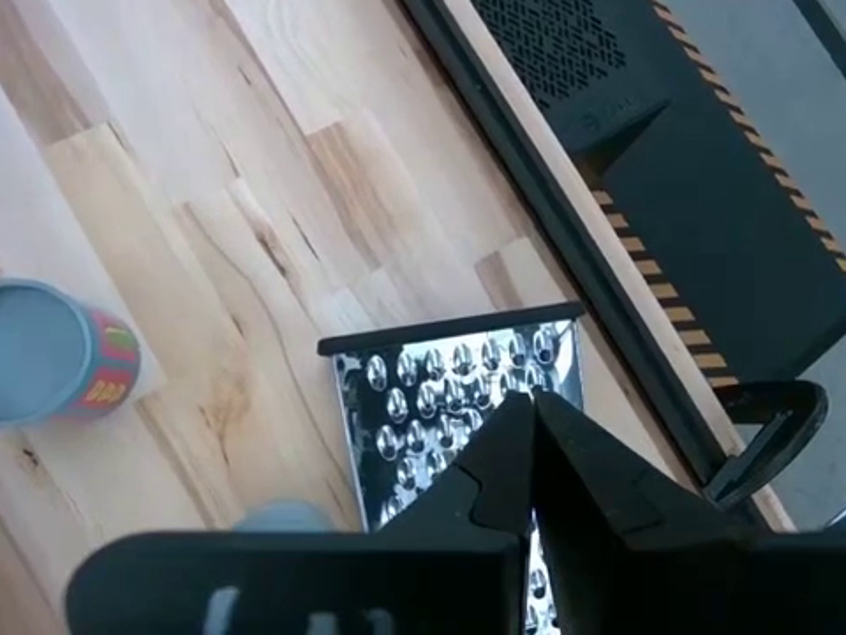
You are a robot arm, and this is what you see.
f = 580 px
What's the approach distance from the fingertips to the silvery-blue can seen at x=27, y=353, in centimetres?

13.8 cm more.

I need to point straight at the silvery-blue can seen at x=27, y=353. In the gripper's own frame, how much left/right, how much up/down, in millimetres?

It's 214 mm to the left and 48 mm down.

